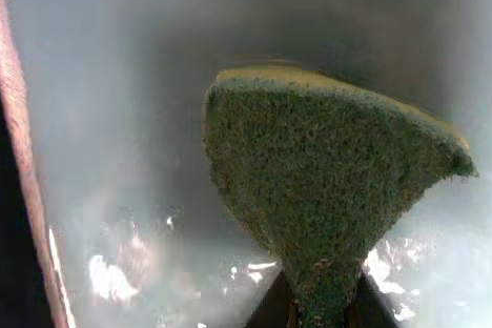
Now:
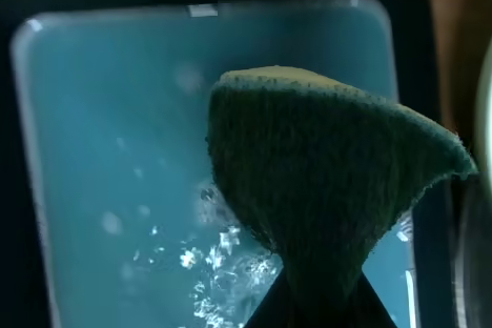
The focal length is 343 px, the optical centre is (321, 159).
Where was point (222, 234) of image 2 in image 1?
hidden
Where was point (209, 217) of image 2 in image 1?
hidden
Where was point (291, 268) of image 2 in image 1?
on the gripper
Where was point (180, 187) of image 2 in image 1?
hidden
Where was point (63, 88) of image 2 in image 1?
out of view
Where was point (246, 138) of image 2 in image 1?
on the gripper
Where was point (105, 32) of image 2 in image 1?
out of view
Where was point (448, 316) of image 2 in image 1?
out of view
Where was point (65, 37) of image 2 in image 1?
out of view
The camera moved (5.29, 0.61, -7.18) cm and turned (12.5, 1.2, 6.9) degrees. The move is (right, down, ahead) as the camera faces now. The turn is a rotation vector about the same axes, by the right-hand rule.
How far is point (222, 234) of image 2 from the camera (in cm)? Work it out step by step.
In image 1: hidden, so can't triangulate
Depth ~ 16.8 cm
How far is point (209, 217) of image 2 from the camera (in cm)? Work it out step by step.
In image 1: hidden, so can't triangulate
Depth ~ 16.7 cm
